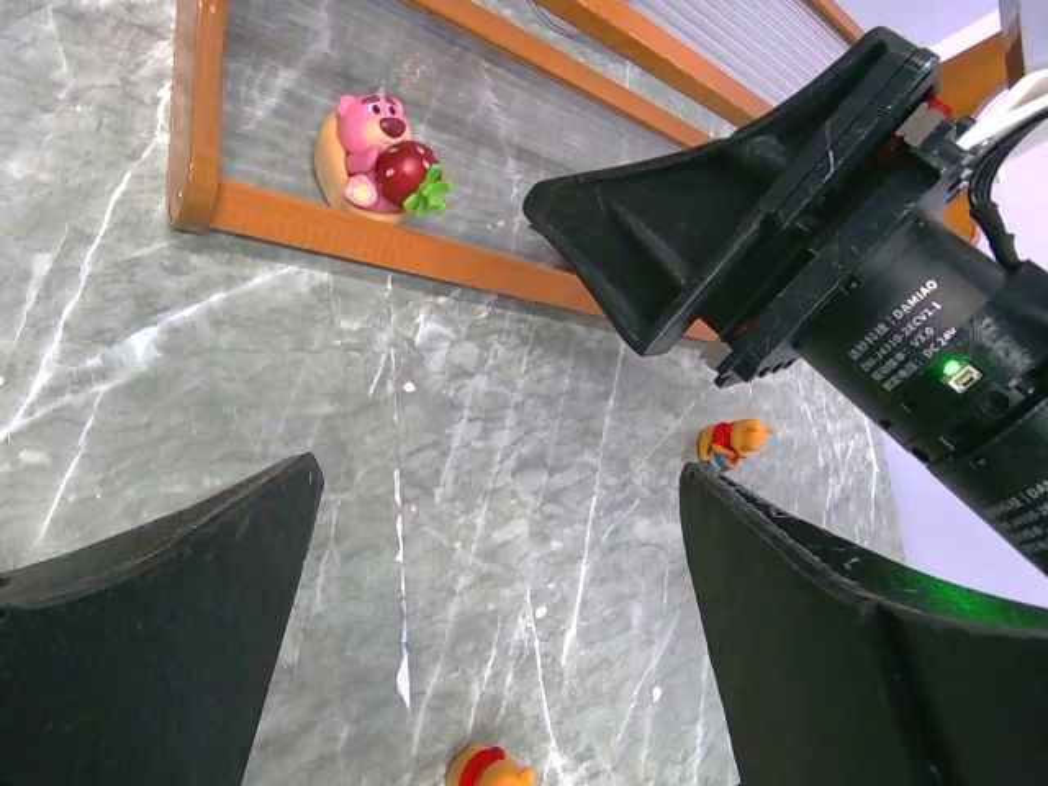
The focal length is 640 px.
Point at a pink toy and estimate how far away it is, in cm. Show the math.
Location: (372, 121)
Edges: (374, 95), (374, 212)
Size in pixels = 212 − 95 = 117 px
Real size ≈ 5.5 cm
Distance from the camera = focal length × real size / size in pixels = 640 × 5.5 / 117 = 30.1 cm
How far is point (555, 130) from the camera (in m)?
0.45
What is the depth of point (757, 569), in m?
0.10
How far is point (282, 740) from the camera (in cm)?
25.6
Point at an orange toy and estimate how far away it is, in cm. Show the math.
Location: (726, 442)
Edges: (697, 451), (765, 440)
Size in pixels = √((765 − 697)² + (451 − 440)²) = 69 px
Real size ≈ 4.9 cm
Distance from the camera = focal length × real size / size in pixels = 640 × 4.9 / 69 = 45.4 cm
